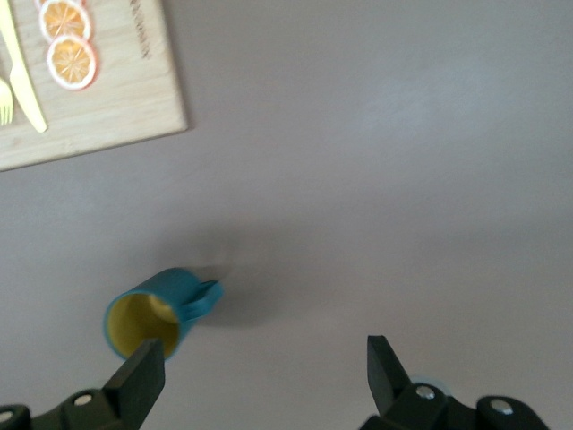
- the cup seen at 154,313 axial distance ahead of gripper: 0.25 meters
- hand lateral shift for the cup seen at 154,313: 0.15 meters to the left
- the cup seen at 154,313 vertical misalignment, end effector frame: 0.09 meters down
